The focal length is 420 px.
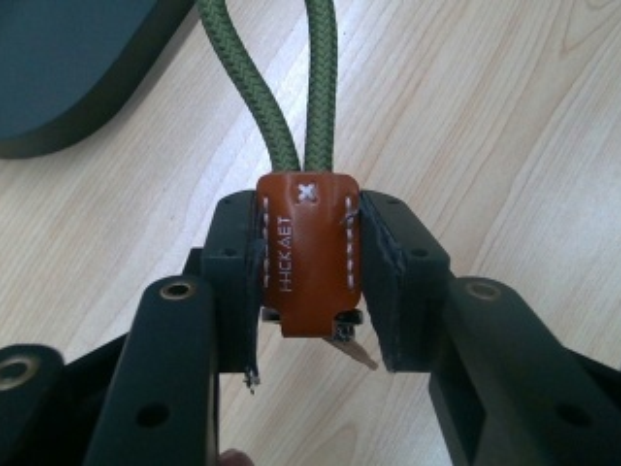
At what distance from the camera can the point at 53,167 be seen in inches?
8.46

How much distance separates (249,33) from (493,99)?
0.438 ft

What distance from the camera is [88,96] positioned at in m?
0.191

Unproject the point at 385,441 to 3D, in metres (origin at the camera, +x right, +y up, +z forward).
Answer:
(0.036, -0.102, 0.207)

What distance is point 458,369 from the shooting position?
7.5cm

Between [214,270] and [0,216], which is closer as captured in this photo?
[214,270]

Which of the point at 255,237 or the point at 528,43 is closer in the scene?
the point at 255,237

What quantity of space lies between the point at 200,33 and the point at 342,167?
0.348ft

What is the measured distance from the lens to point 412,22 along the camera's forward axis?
0.228 meters

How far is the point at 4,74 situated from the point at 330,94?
0.695 feet

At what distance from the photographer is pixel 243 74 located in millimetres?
104

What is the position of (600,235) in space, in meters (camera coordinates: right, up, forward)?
(0.145, -0.001, 0.220)

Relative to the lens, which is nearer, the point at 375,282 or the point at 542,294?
the point at 375,282

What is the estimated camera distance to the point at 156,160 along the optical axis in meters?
0.217

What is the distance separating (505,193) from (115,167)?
0.203 m

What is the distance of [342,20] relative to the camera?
8.93 inches

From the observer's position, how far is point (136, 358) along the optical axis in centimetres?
5.9

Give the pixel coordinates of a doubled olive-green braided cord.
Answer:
(321, 90)
